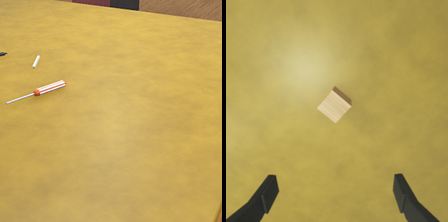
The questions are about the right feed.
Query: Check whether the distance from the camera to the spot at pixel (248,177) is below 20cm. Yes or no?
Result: No.
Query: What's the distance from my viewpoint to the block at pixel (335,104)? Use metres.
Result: Approximately 0.274m.
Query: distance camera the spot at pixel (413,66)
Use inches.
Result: Approximately 11.1in.
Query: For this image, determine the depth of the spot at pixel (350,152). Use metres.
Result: Approximately 0.356m.
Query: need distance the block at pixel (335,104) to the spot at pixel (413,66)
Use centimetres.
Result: Approximately 16.6cm.
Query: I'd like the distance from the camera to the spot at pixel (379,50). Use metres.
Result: Approximately 0.280m.
